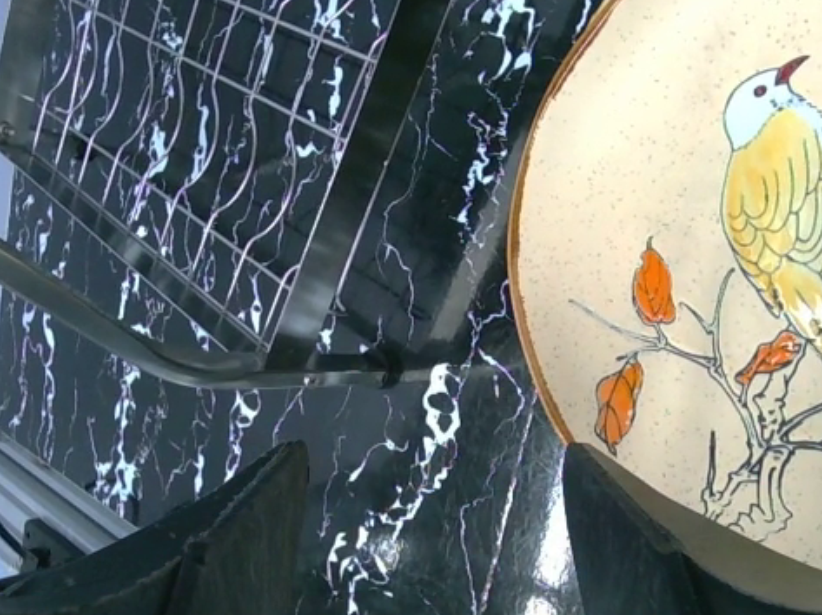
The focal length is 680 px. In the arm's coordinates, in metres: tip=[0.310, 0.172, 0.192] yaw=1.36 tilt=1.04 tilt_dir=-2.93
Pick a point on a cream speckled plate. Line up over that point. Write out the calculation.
Cream speckled plate: pixel (749, 245)
Spot straight below the gripper: (599, 433)
Offset right in the picture ~ 0.048 m
Offset up in the picture ~ 0.057 m
Picture right, in the arm's axes = (cos(yaw), sin(yaw)) = (cos(1.36), sin(1.36)) = (0.209, 0.978)
Picture up, in the arm's axes = (-sin(yaw), cos(yaw)) = (-0.978, 0.209)
Move = offset right * picture right + offset up * picture up = 0.048 * (0.209, 0.978) + 0.057 * (-0.978, 0.209) = (-0.046, 0.059) m
New position = tip + move = (0.310, 0.172) + (-0.046, 0.059) = (0.264, 0.231) m
Length of the move = sqrt((-0.046)**2 + 0.059**2) = 0.075 m
Lined up to begin with (within 0.02 m)? 0.075 >= 0.02, so no
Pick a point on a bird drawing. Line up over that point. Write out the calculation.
Bird drawing: pixel (795, 204)
Spot straight below the gripper: (599, 433)
Offset right in the picture ~ 0.060 m
Offset up in the picture ~ 0.067 m
Picture right, in the arm's axes = (cos(yaw), sin(yaw)) = (cos(1.36), sin(1.36)) = (0.209, 0.978)
Picture up, in the arm's axes = (-sin(yaw), cos(yaw)) = (-0.978, 0.209)
Move = offset right * picture right + offset up * picture up = 0.060 * (0.209, 0.978) + 0.067 * (-0.978, 0.209) = (-0.053, 0.073) m
New position = tip + move = (0.310, 0.172) + (-0.053, 0.073) = (0.257, 0.245) m
Length of the move = sqrt((-0.053)**2 + 0.073**2) = 0.090 m
Lined up to begin with (within 0.02 m)? 0.090 >= 0.02, so no
